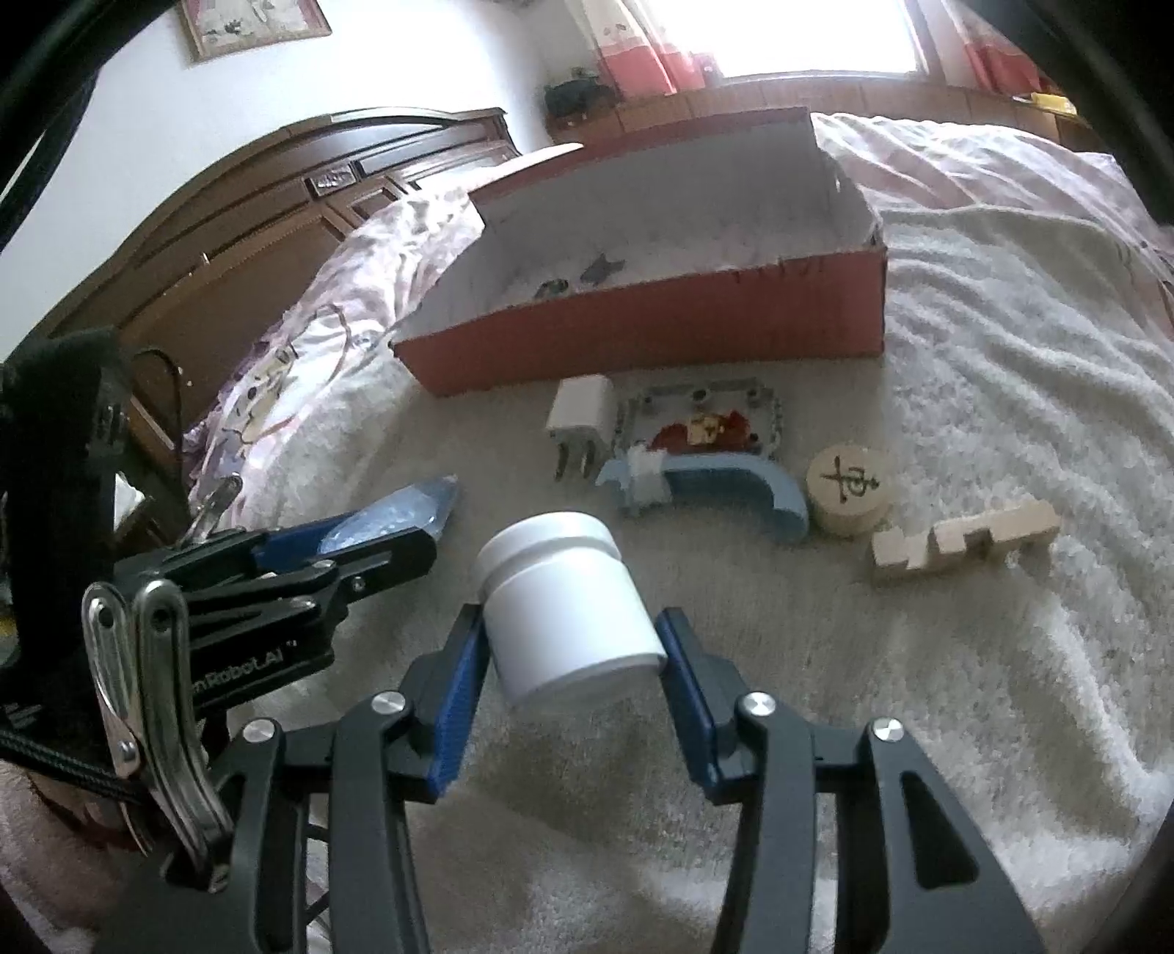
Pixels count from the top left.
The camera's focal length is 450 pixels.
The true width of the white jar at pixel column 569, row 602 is 3.8 centimeters.
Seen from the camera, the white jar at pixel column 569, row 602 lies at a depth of 9.7 centimeters.
